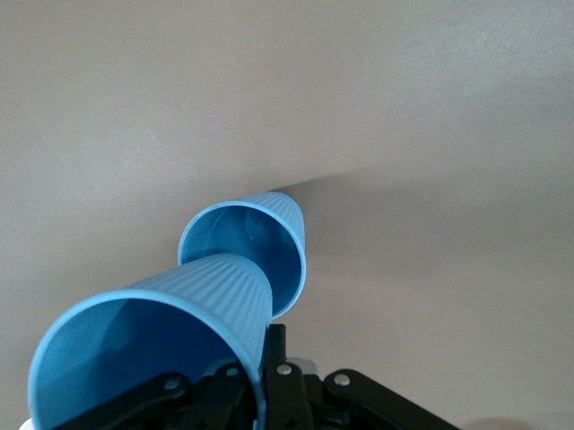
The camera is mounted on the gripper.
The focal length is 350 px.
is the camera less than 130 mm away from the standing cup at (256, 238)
no
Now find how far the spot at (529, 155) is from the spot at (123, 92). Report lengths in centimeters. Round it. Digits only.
34
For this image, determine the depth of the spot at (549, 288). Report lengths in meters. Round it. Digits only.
0.29
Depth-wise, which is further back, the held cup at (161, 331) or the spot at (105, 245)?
spot at (105, 245)
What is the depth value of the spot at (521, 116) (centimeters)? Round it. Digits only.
26
